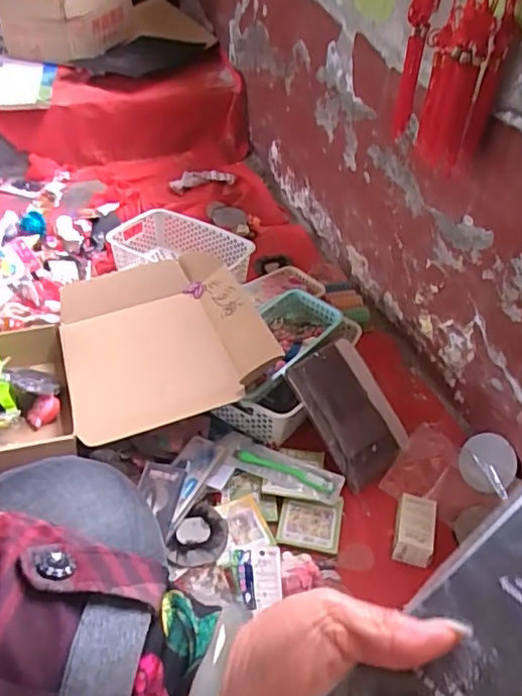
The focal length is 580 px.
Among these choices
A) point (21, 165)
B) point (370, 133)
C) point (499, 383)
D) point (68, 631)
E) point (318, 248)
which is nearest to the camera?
point (68, 631)

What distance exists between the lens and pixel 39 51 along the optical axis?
6.619 ft

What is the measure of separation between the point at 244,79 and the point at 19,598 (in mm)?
1703

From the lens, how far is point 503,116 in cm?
75.2

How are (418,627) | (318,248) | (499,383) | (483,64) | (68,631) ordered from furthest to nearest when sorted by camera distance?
(318,248)
(499,383)
(483,64)
(68,631)
(418,627)

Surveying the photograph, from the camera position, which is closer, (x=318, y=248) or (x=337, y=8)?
(x=337, y=8)

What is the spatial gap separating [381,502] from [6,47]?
2209mm

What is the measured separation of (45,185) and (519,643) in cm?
174.5

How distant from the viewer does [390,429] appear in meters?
1.003

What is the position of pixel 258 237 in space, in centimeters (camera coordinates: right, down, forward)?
(-0.6, -28.8, 150.2)

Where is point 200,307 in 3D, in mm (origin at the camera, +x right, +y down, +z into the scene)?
(-117, -79, 1115)

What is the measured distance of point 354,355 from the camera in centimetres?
101.5

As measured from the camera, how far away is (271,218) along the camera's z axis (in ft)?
5.244

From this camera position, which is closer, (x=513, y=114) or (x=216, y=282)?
(x=513, y=114)

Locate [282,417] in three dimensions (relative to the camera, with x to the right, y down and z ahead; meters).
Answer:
(0.035, 0.110, 0.926)

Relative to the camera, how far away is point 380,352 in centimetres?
115.7

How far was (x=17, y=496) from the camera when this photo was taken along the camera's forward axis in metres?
0.358

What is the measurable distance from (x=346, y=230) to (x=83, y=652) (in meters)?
1.165

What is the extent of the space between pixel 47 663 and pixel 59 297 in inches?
40.60

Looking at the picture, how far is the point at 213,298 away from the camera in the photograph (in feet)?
3.606

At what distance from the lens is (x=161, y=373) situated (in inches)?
41.47

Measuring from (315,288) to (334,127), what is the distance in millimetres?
343

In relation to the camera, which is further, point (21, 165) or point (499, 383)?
point (21, 165)
